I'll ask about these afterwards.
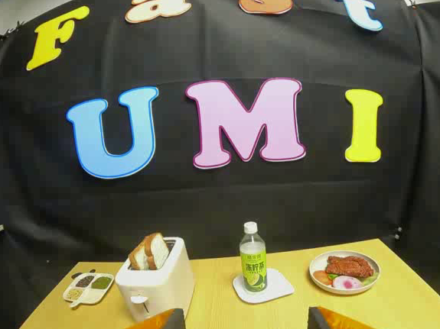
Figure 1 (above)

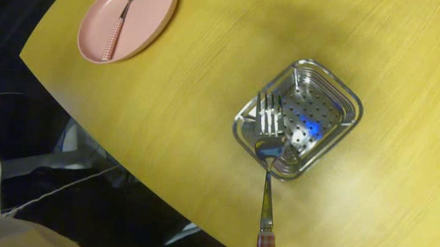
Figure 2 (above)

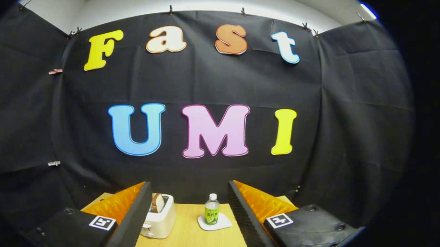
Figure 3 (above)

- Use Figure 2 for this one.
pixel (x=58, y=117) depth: 1296 millimeters
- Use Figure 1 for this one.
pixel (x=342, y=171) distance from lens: 792 millimeters
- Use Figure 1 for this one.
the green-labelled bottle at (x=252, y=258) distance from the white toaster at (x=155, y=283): 227 millimeters
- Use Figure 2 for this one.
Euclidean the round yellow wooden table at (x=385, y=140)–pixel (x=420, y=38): 169 millimeters
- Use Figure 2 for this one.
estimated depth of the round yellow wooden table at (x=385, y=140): 246 millimeters
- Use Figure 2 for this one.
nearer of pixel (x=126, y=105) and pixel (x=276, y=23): pixel (x=276, y=23)
